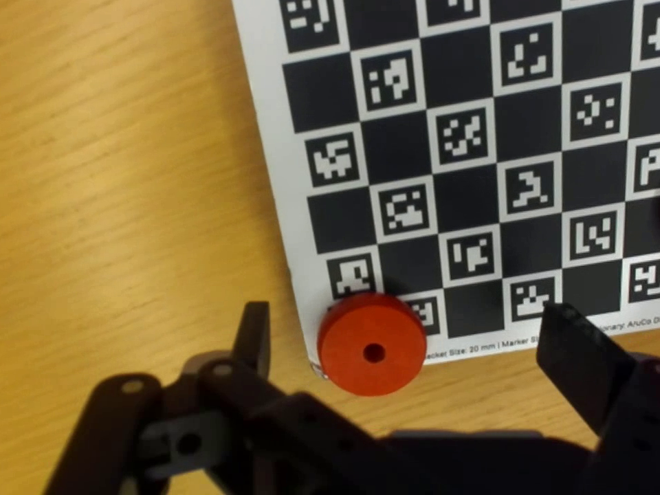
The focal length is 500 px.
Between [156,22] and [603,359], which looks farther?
[156,22]

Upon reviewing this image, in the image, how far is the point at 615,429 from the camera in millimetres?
90

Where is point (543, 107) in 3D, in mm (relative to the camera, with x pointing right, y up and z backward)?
(63, 42, -153)

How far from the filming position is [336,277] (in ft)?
0.55

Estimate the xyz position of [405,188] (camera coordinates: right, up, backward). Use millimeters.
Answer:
(23, 18, -159)

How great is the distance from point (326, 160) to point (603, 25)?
8.7cm

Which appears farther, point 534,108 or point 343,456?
point 534,108

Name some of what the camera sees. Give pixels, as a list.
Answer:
- corner orange ring (361, 365)

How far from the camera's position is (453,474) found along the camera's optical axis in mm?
87

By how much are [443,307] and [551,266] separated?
1.49 inches

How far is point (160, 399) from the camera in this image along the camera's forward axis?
0.346ft

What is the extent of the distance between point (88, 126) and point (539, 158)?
0.471ft

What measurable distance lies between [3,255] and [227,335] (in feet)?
0.27

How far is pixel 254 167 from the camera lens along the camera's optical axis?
16.7cm

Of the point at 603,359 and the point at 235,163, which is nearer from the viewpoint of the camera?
the point at 603,359

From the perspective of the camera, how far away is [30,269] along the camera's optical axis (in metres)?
0.17

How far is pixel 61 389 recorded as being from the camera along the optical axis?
188 mm

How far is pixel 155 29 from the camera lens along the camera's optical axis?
0.15 m
